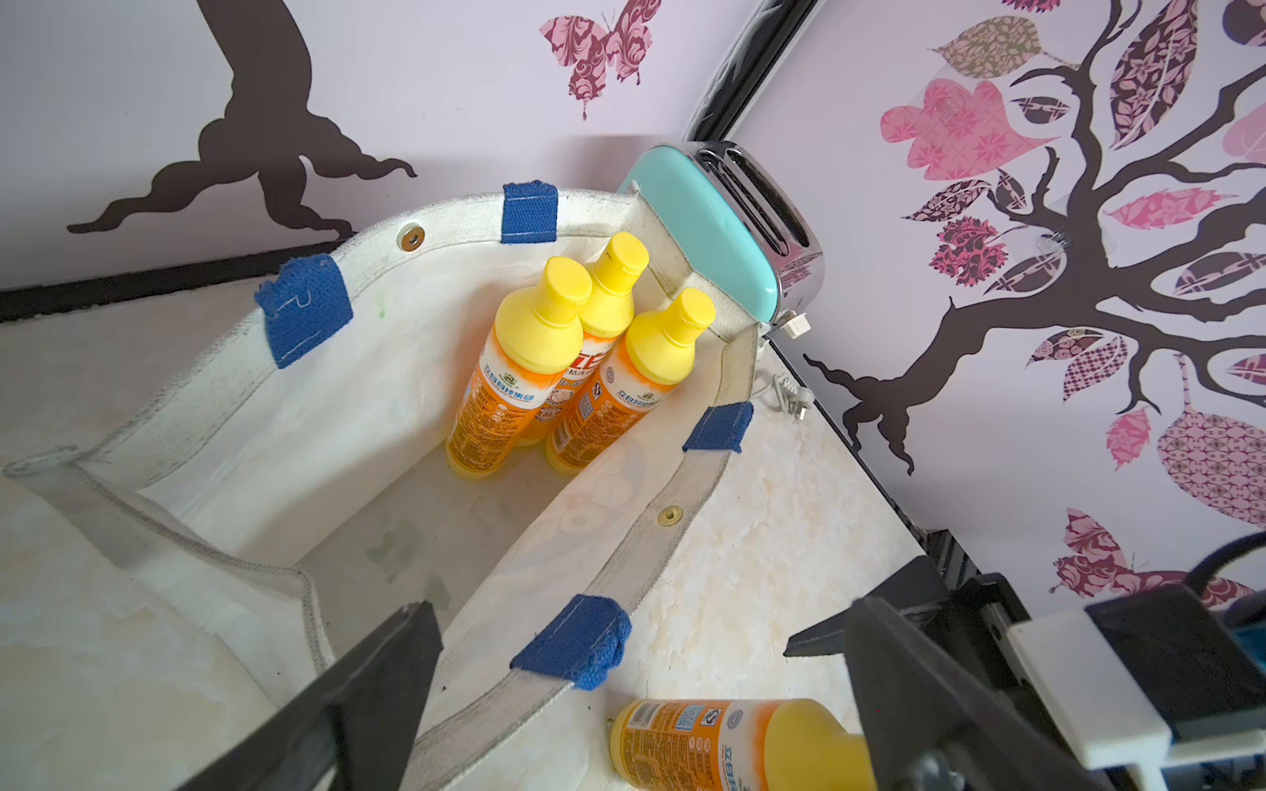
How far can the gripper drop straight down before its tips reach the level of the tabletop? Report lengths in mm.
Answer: 314 millimeters.
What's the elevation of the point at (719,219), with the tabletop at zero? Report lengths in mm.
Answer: 182 millimeters.
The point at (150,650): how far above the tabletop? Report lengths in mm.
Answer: 0 millimeters.
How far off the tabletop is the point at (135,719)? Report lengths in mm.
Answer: 0 millimeters.
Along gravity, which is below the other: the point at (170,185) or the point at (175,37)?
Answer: The point at (170,185).
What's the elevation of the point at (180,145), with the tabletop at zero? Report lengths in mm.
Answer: 80 millimeters.
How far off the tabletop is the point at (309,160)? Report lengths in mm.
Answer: 63 millimeters.
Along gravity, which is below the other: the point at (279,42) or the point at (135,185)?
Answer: The point at (135,185).
